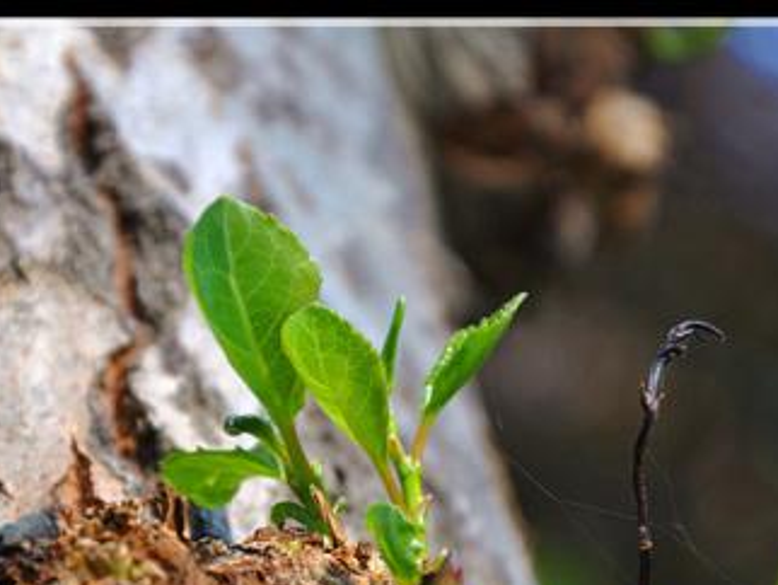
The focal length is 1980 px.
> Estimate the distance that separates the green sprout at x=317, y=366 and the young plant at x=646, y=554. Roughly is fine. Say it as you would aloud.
Five centimetres.
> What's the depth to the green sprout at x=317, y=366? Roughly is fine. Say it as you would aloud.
Twenty-four centimetres.
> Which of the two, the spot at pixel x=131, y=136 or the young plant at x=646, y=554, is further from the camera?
The spot at pixel x=131, y=136.
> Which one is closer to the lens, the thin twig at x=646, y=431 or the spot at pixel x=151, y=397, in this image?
The thin twig at x=646, y=431.
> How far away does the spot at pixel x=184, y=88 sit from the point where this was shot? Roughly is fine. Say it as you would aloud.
Thirty-seven centimetres.
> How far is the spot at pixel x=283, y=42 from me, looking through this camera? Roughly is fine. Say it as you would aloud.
Forty-one centimetres.
